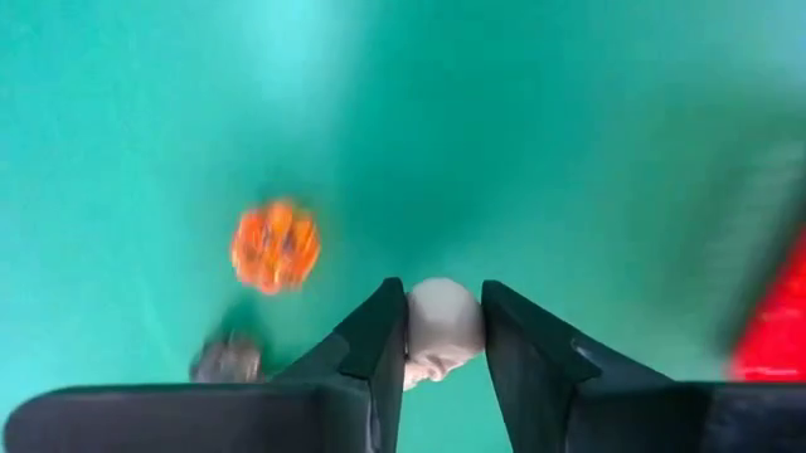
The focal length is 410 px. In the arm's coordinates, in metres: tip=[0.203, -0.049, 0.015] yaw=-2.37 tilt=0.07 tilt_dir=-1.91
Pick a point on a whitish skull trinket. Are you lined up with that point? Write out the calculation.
Whitish skull trinket: pixel (442, 322)
Where the gripper would land: (444, 301)
Offset right in the picture ≈ -0.004 m
Offset up in the picture ≈ 0.003 m
Picture right, in the arm's axes = (cos(yaw), sin(yaw)) = (cos(-2.37), sin(-2.37)) = (-0.717, -0.697)
Picture up, in the arm's axes = (-sin(yaw), cos(yaw)) = (0.697, -0.717)
Move = offset right · picture right + offset up · picture up = -0.004 · (-0.717, -0.697) + 0.003 · (0.697, -0.717) = (0.005, 0.001) m
New position = tip + move = (0.203, -0.049) + (0.005, 0.001) = (0.208, -0.048) m
Length of the move = √(0.005² + 0.001²) = 0.005 m
Lined up (within 0.02 m)? 0.005 < 0.02, so yes
